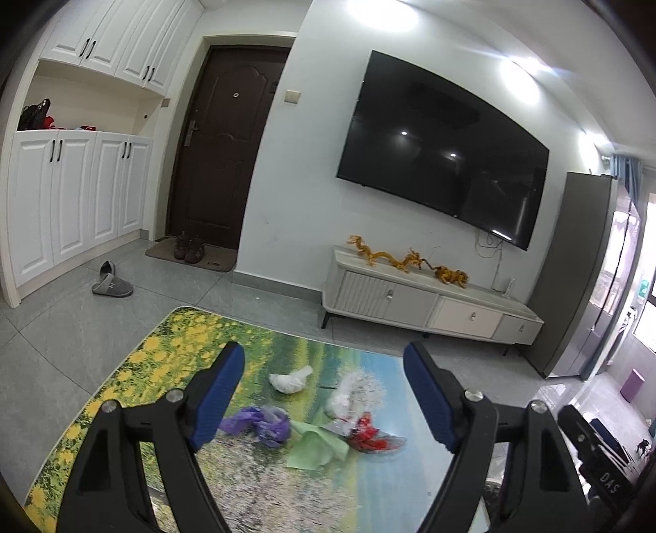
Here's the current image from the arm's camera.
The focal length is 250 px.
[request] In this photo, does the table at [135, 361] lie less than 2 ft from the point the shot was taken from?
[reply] Yes
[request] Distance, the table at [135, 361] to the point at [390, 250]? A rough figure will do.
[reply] Approximately 5 ft
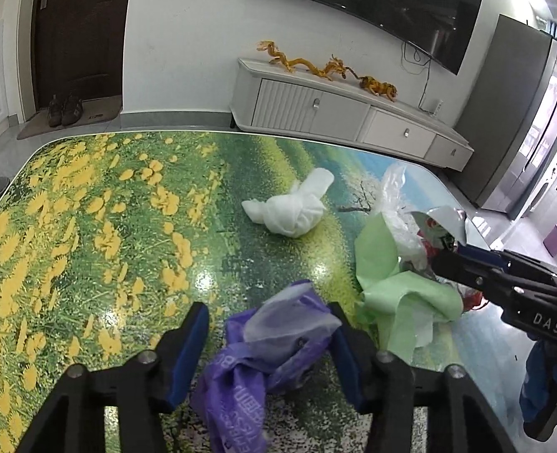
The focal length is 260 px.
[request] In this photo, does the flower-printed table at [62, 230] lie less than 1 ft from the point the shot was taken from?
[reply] Yes
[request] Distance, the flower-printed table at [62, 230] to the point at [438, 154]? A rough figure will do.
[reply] Approximately 6 ft
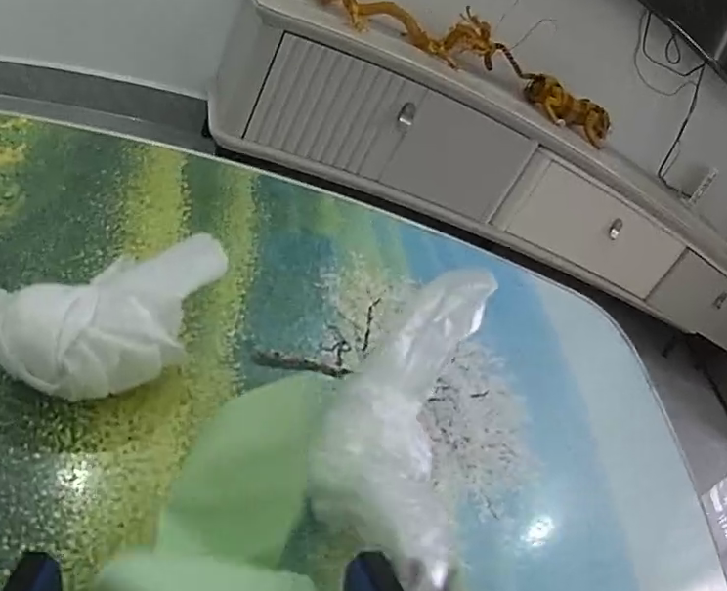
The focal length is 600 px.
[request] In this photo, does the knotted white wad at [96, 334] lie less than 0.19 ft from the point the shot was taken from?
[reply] No
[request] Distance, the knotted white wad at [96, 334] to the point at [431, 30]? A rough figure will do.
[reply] Approximately 4 ft
